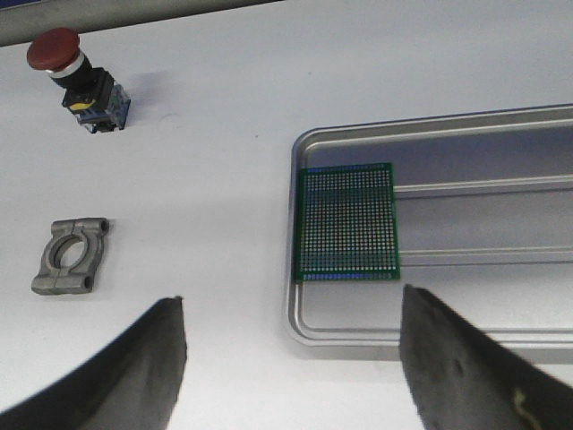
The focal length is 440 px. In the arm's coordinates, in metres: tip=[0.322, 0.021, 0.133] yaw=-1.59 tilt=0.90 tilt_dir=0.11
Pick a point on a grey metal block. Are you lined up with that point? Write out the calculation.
Grey metal block: at (72, 256)
Going straight down, the gripper lands at: (336, 395)
Gap right in the picture ~ -0.174 m
Gap up in the picture ~ 0.095 m
Picture right, in the arm's axes = (cos(yaw), sin(yaw)) = (cos(-1.59), sin(-1.59)) = (-0.019, -1.000)
Picture up, in the arm's axes = (-sin(yaw), cos(yaw)) = (1.000, -0.019)
Move = gap right * picture right + gap up * picture up = -0.174 * (-0.019, -1.000) + 0.095 * (1.000, -0.019) = (0.098, 0.172) m
Target = tip + move = (0.322, 0.021) + (0.098, 0.172) = (0.420, 0.193) m
Length of the move = sqrt(0.098**2 + 0.172**2) = 0.198 m
Lined up (within 0.02 m)? 0.198 >= 0.02, so no
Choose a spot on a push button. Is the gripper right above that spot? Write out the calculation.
Push button: at (75, 75)
Going straight down, the gripper lands at: (336, 395)
Gap right in the picture ~ -0.165 m
Gap up in the picture ~ 0.209 m
Picture right, in the arm's axes = (cos(yaw), sin(yaw)) = (cos(-1.59), sin(-1.59)) = (-0.019, -1.000)
Picture up, in the arm's axes = (-sin(yaw), cos(yaw)) = (1.000, -0.019)
Move = gap right * picture right + gap up * picture up = -0.165 * (-0.019, -1.000) + 0.209 * (1.000, -0.019) = (0.212, 0.161) m
Target = tip + move = (0.322, 0.021) + (0.212, 0.161) = (0.534, 0.182) m
Length of the move = sqrt(0.212**2 + 0.161**2) = 0.266 m
Lined up (within 0.02 m)? 0.266 >= 0.02, so no
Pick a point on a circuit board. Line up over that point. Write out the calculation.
Circuit board: at (348, 224)
Going straight down, the gripper lands at: (336, 395)
Gap right in the picture ~ 0.015 m
Gap up in the picture ~ 0.095 m
Picture right, in the arm's axes = (cos(yaw), sin(yaw)) = (cos(-1.59), sin(-1.59)) = (-0.019, -1.000)
Picture up, in the arm's axes = (-sin(yaw), cos(yaw)) = (1.000, -0.019)
Move = gap right * picture right + gap up * picture up = 0.015 * (-0.019, -1.000) + 0.095 * (1.000, -0.019) = (0.095, -0.017) m
Target = tip + move = (0.322, 0.021) + (0.095, -0.017) = (0.417, 0.004) m
Length of the move = sqrt(0.095**2 + (-0.017)**2) = 0.097 m
Lined up already (within 0.02 m)? 0.097 >= 0.02, so no
